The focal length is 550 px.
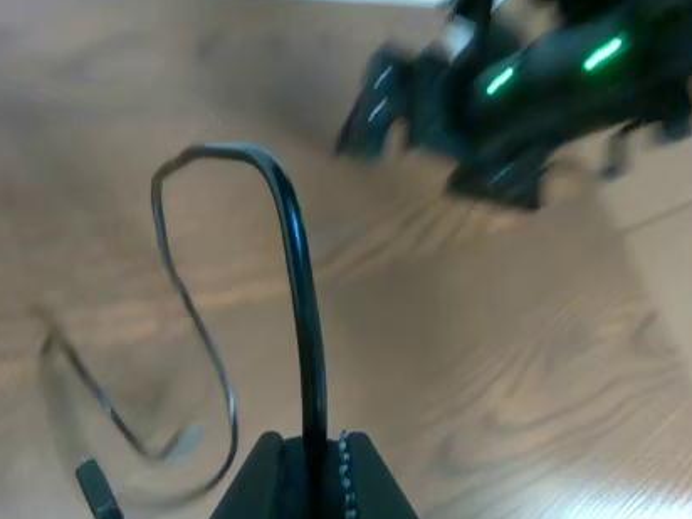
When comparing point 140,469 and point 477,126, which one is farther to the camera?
point 140,469

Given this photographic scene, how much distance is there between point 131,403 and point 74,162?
7.93 inches

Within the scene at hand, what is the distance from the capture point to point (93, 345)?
392 mm

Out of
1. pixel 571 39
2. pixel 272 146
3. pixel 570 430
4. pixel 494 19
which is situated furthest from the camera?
pixel 570 430

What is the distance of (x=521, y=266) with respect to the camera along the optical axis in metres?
0.683

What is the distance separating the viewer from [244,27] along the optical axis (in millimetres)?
582

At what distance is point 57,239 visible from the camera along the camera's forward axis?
40.6 cm

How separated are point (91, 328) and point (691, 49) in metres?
0.390

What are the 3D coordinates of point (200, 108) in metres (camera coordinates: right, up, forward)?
(-0.140, 0.144, 0.518)

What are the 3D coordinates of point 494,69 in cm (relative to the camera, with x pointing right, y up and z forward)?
(7.6, 9.7, 28.6)

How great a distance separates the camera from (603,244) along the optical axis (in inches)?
31.41

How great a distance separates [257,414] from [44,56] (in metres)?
0.352

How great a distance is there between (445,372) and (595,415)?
0.225 m

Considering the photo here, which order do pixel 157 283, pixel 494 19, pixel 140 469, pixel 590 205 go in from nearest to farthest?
pixel 494 19 → pixel 140 469 → pixel 157 283 → pixel 590 205

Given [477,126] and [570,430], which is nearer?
[477,126]

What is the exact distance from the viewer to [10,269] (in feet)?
1.249

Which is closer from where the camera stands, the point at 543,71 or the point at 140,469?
the point at 543,71

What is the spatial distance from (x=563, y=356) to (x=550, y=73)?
1.584ft

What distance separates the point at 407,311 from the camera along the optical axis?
56.2 centimetres

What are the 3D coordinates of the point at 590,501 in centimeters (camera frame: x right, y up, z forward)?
(26.3, -26.2, 59.5)

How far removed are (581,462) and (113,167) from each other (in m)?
0.572

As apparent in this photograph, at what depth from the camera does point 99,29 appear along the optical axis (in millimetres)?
488

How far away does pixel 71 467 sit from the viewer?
0.356 m
